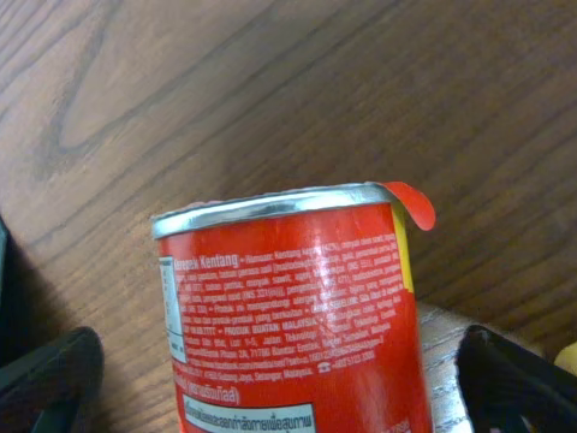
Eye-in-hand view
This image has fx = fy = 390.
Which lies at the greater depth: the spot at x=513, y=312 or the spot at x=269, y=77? the spot at x=269, y=77
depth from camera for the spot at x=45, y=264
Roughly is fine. 8 in
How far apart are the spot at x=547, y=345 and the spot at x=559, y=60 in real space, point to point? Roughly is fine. 3 in
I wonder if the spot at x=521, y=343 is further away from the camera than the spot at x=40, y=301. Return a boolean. false
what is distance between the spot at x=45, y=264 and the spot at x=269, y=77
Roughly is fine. 6 in
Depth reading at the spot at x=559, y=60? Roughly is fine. 5 in
